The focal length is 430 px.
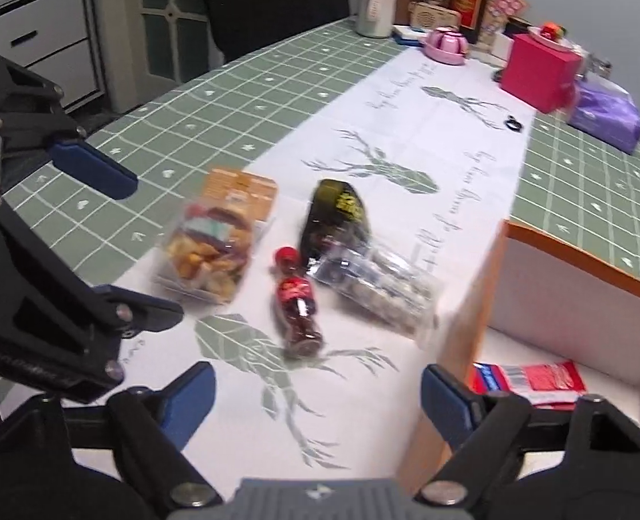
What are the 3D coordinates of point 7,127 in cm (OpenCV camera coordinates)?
(-11.6, -5.0, 12.3)

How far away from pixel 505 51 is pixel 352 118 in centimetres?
55.8

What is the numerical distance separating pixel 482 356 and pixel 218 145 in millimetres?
385

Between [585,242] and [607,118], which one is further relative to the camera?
[607,118]

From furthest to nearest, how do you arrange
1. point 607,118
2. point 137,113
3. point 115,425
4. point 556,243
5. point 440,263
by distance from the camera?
point 607,118, point 137,113, point 440,263, point 556,243, point 115,425

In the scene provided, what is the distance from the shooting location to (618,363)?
307 mm

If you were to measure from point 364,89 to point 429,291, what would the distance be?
1.392 ft

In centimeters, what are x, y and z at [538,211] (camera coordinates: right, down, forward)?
(26.9, -6.1, 47.9)

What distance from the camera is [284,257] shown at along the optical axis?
0.36 m

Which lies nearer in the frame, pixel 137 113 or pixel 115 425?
pixel 115 425

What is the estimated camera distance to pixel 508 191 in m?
0.50

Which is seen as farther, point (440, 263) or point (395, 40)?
point (395, 40)

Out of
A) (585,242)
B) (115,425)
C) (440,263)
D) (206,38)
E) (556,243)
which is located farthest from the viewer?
(206,38)

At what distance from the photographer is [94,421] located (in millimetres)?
80

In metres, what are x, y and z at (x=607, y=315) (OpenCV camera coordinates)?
(0.227, 0.043, 0.283)

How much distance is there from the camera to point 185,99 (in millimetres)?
590

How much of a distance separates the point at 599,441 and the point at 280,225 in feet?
1.21

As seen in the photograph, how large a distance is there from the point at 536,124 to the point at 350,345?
0.56 m

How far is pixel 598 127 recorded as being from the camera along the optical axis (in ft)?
2.10

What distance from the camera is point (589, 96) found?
2.065ft

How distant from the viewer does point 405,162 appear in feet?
1.69

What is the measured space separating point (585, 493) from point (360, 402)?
26.2 centimetres

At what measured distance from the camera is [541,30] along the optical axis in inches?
25.29
